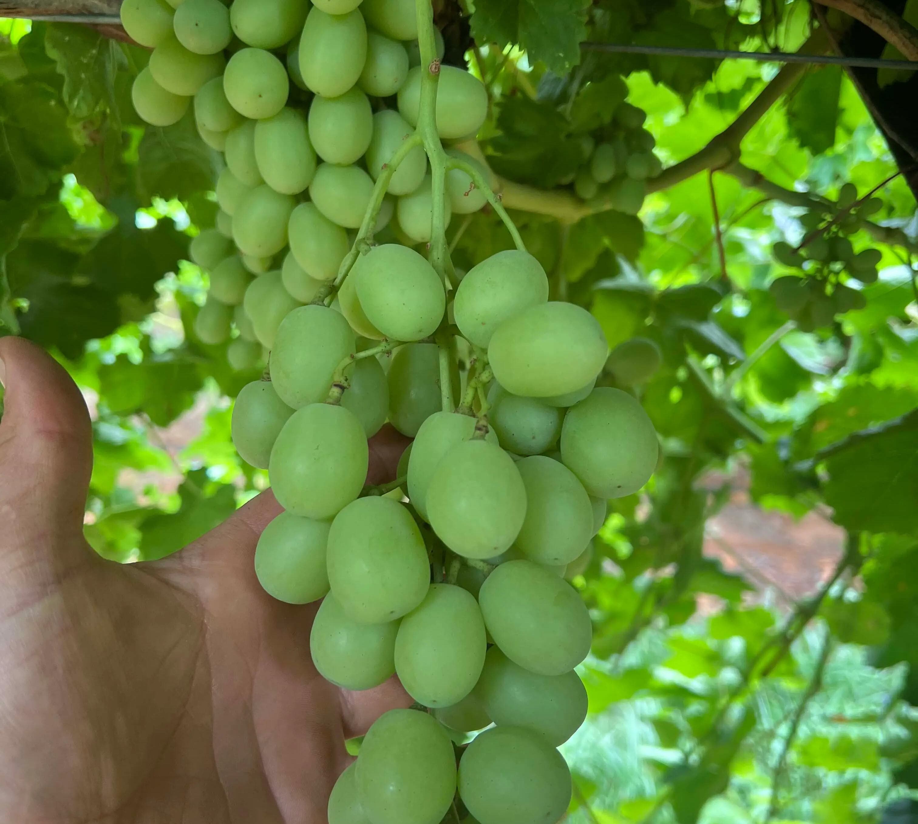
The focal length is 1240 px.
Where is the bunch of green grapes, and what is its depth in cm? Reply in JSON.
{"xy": [827, 263], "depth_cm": 75.6}
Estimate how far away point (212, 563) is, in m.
0.64
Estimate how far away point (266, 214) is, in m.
0.60
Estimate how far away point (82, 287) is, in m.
0.76
